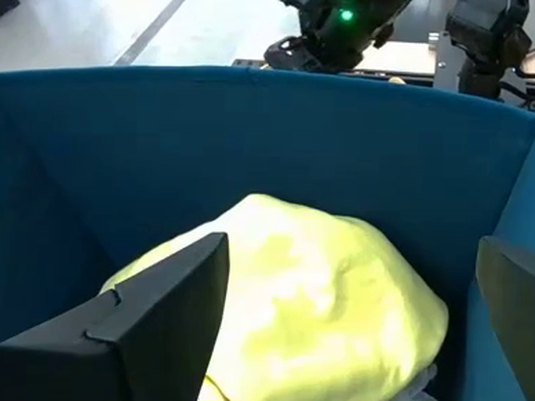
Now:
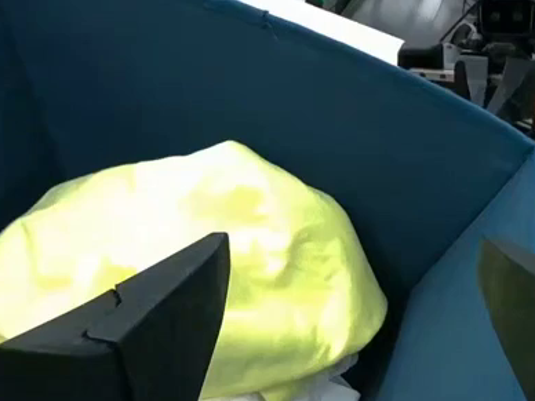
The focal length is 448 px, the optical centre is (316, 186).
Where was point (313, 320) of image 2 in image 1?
[374, 345]
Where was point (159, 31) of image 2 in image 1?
[158, 114]
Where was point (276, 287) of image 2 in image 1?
[329, 322]
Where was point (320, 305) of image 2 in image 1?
[379, 328]
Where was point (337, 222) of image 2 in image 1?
[373, 243]
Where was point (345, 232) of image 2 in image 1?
[384, 250]
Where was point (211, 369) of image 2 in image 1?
out of view
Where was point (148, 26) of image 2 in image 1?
[147, 113]
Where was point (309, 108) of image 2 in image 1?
[313, 143]
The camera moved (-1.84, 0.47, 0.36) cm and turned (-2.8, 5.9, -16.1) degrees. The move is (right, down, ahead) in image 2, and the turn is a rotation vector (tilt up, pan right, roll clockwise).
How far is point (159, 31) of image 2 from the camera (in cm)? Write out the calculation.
Match in image 1: (158, 114)
Lens distortion: small
Corrected for the turn = (158, 114) rotated by (2.8, -5.9, 16.1) degrees = (134, 38)
Disparity in x = 134 − 159 = -25 px
Pixels from centre = 134 − 316 = -182 px
Depth = (focal length × move right − pixels from centre × move ahead) / disparity = (448 × (-1.84) − (-182) × 0.36) / (-25) = (-824.32 − (-65.52)) / (-25) = -758.8 / (-25) = 30.4 cm
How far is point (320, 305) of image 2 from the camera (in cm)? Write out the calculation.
Match in image 1: (379, 328)
Lens distortion: small
Corrected for the turn = (379, 328) rotated by (2.8, -5.9, 16.1) degrees = (295, 309)
Disparity in x = 295 − 320 = -25 px
Pixels from centre = 295 − 316 = -21 px
Depth = (focal length × move right − pixels from centre × move ahead) / disparity = (448 × (-1.84) − (-21) × 0.36) / (-25) = (-824.32 − (-7.56)) / (-25) = -816.76 / (-25) = 32.7 cm
